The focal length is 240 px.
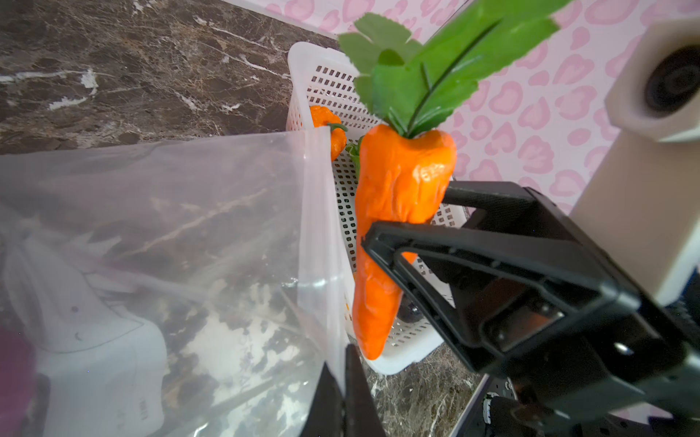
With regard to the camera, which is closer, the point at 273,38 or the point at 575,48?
the point at 273,38

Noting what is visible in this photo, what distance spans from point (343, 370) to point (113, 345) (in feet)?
0.748

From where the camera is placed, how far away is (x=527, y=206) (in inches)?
4.86

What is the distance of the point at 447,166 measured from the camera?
9.3 centimetres

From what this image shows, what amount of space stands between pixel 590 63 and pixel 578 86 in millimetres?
39

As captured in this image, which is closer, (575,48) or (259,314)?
(259,314)

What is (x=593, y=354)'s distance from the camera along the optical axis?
0.083 meters

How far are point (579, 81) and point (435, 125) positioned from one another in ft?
2.187

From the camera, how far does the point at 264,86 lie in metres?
0.370

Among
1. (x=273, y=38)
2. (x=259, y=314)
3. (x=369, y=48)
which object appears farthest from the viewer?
(x=273, y=38)

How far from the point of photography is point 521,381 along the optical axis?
0.343 feet

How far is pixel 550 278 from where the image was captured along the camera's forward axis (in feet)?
0.281

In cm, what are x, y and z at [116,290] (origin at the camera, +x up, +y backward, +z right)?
(-5.8, -21.0, -19.2)

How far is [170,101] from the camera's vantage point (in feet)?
0.929

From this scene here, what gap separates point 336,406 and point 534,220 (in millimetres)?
119

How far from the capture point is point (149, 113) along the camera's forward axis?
0.266 metres

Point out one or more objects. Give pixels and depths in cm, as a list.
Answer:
- carrot (394, 211): 9.8 cm
- orange pumpkin (336, 133): 34.1 cm

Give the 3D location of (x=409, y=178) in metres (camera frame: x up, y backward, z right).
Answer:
(0.014, -0.091, 0.026)
